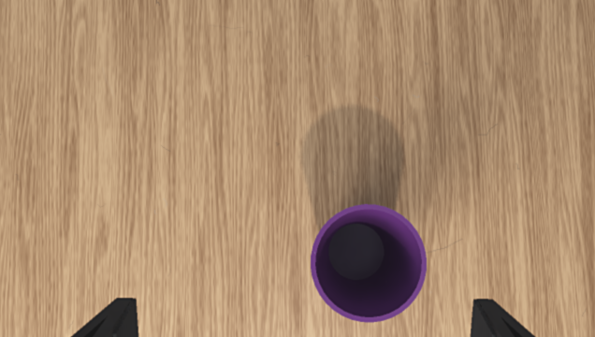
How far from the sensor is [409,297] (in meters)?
0.360

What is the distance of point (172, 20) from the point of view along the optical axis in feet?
1.602

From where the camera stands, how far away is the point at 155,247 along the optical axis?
475mm

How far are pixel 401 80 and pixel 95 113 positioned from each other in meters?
0.247

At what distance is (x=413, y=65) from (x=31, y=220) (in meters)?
0.327

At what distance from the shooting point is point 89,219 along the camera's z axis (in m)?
0.478

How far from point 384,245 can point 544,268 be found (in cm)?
12.8

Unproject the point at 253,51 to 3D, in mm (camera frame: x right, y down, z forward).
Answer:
(-35, -95, 485)

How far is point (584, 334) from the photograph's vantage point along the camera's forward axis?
18.13 inches

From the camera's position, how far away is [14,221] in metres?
0.480

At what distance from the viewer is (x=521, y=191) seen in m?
0.470

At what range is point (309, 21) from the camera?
0.485 meters

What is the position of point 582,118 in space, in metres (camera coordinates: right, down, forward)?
(0.229, -0.040, 0.473)
